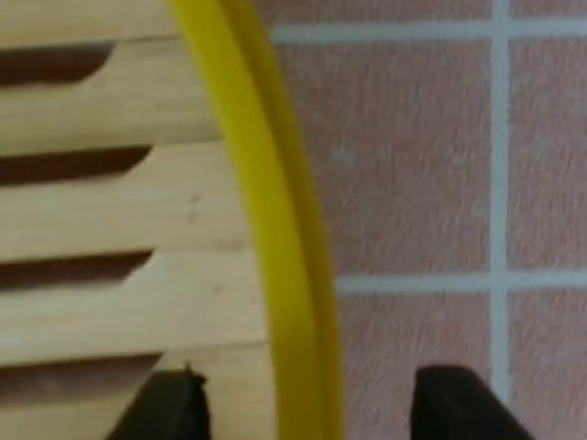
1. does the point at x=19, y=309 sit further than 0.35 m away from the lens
No
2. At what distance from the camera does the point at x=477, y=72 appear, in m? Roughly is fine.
The camera is 0.18 m from the point at x=477, y=72.
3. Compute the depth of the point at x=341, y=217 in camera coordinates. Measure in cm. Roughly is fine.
Close to 18 cm.
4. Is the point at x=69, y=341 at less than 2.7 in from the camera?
No
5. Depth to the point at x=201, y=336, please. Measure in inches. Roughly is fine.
That's 6 in.
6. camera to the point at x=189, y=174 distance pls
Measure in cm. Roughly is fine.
16 cm, roughly.
